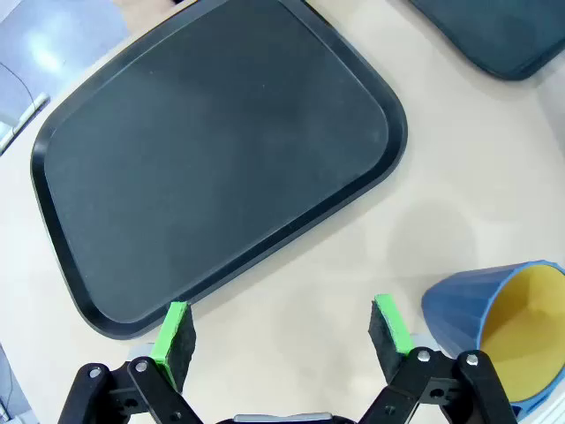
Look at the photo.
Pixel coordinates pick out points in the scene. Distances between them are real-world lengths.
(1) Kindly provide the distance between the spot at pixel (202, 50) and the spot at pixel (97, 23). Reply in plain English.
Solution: It's about 172.1 centimetres.
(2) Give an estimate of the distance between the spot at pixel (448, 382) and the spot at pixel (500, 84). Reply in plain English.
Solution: They're about 30.3 centimetres apart.
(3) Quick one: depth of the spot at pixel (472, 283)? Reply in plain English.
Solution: I'd estimate 16.4 centimetres.
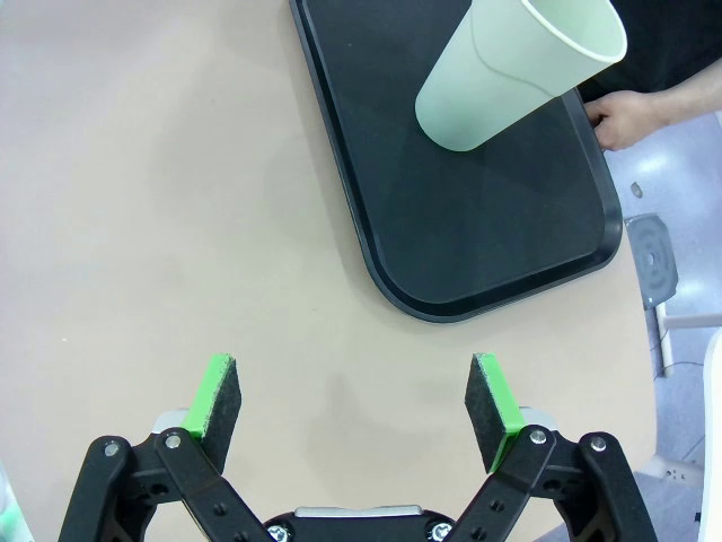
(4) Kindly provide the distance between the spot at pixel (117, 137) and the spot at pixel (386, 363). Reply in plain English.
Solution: It's about 26.4 centimetres.
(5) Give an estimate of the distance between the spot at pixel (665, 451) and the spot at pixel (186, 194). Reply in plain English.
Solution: They're about 192.3 centimetres apart.
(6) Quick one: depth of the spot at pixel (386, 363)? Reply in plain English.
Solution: I'd estimate 28.6 centimetres.
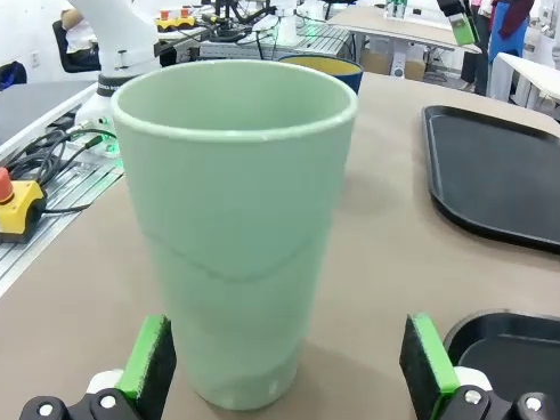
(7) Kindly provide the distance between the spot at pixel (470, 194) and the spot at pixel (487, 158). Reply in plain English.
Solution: It's about 11.7 centimetres.
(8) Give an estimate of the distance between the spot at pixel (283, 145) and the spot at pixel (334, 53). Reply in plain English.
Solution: They're about 166.1 centimetres apart.
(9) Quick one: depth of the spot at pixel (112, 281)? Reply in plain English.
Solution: I'd estimate 28.7 centimetres.
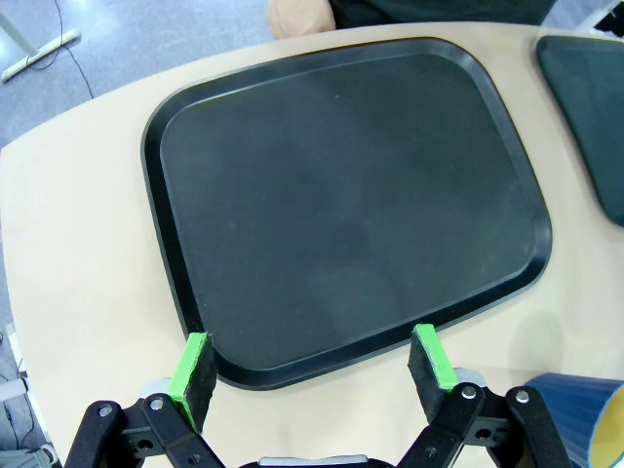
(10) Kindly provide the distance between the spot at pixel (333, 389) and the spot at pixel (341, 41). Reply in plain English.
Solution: It's about 32.1 centimetres.
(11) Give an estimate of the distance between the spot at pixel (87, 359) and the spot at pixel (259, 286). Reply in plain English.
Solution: They're about 17.1 centimetres apart.
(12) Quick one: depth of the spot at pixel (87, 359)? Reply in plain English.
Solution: I'd estimate 25.3 centimetres.
